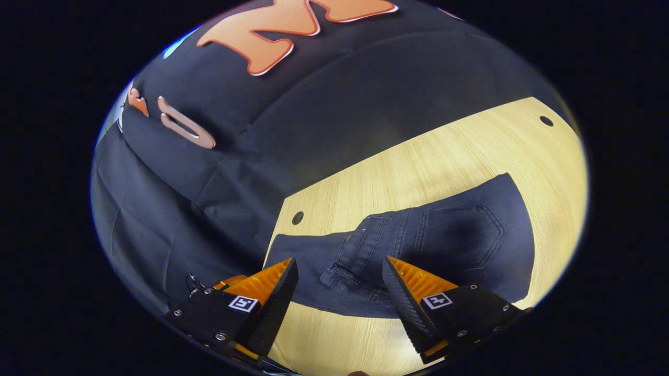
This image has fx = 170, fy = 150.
The booth wall @ (313,105) or the table @ (471,156): which one is nearer the camera?

Should be the table.

The spot at pixel (401,283) or the spot at pixel (470,159): which one is nearer the camera?

Should be the spot at pixel (401,283).

The spot at pixel (308,154) or the spot at pixel (252,93): which one is nearer the camera?

Should be the spot at pixel (252,93).

The spot at pixel (384,161) or the spot at pixel (270,94): which one is nearer the camera?

Should be the spot at pixel (270,94).

What's the distance from my viewpoint to the spot at pixel (449,175)? (Unit: cm) Roughly is fine.

About 30cm.

Let me check the distance from the booth wall @ (313,105) to the table @ (471,156). (Unit: cm) Roughly is fine.

Somewhere around 40cm.

